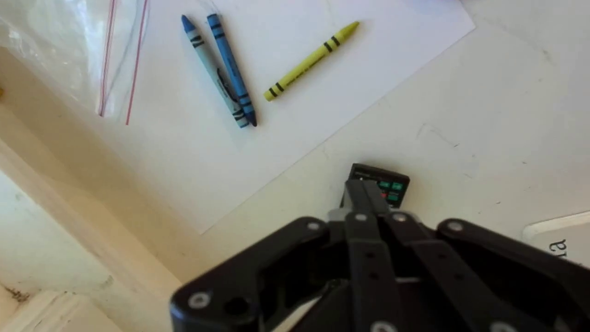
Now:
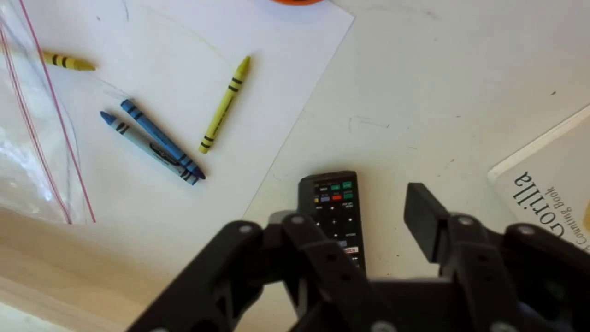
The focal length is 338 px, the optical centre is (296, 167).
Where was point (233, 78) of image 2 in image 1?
[333, 37]
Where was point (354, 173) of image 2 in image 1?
[407, 178]
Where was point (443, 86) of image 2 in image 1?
[525, 128]
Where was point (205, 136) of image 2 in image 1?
[277, 84]
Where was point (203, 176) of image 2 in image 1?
[255, 123]
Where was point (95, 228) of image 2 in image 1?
[120, 131]
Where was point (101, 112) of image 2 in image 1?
[183, 16]
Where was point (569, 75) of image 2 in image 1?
out of view
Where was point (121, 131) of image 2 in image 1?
[195, 43]
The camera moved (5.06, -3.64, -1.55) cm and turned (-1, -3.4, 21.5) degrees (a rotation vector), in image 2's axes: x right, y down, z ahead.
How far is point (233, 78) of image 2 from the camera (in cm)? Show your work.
Match in image 1: (333, 37)
Lens distortion: small
Corrected for the turn = (333, 37) rotated by (1, 3.4, -21.5) degrees = (301, 21)
Shift in x = 301 − 233 = 68 px
Pixels from centre = 301 − 296 = 5 px
Depth = (focal length × move right − pixels from centre × move ahead) ÷ shift = (338 × 5.06 − 5 × (-1.55)) ÷ 68 = (1710.28 − (-7.75)) ÷ 68 = 1718.03 ÷ 68 = 25.3 cm
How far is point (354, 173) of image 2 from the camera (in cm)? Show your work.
Match in image 1: (407, 178)
Lens distortion: small
Corrected for the turn = (407, 178) rotated by (1, 3.4, -21.5) degrees = (424, 126)
Shift in x = 424 − 354 = 70 px
Pixels from centre = 424 − 296 = 128 px
Depth = (focal length × move right − pixels from centre × move ahead) ÷ shift = (338 × 5.06 − 128 × (-1.55)) ÷ 70 = (1710.28 − (-198.4)) ÷ 70 = 1908.68 ÷ 70 = 27.3 cm
